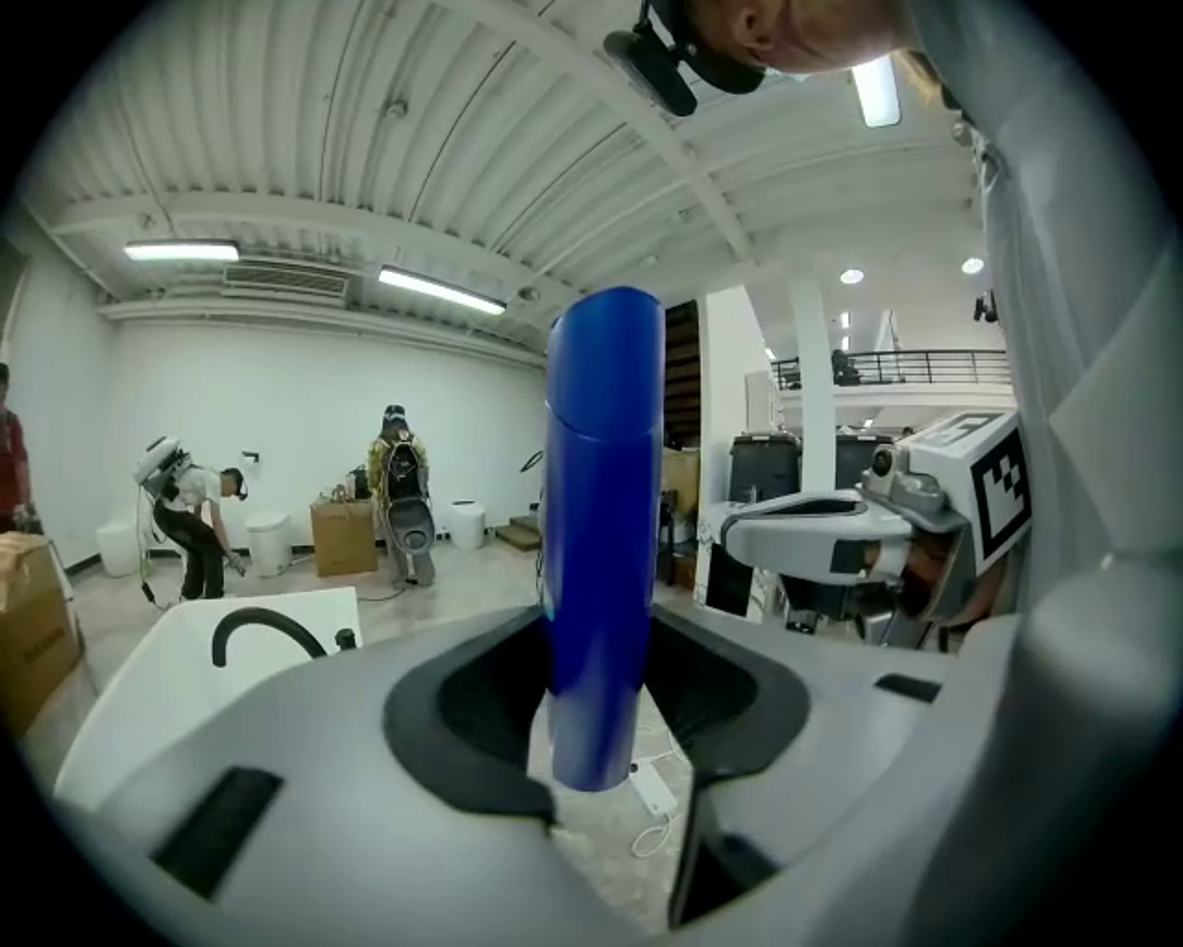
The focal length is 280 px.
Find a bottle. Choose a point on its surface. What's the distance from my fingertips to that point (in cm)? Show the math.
Where the fingertips would meet: at (610, 601), depth ~ 11.0 cm
Bottle: at (605, 539), depth ~ 6.5 cm
Ahead = object depth - fingertip depth = 6.5 - 11.0 = -4.5 cm
Right of the fingertips ~ -0.5 cm
Down from the fingertips ~ -3.8 cm
Total distance = sqrt(ahead**2 + right**2 + down**2) = sqrt((-4.5)**2 + (-0.5)**2 + (-3.8)**2) = 5.9 cm
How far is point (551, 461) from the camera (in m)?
0.07
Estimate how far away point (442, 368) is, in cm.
319.9
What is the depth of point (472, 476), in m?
3.58
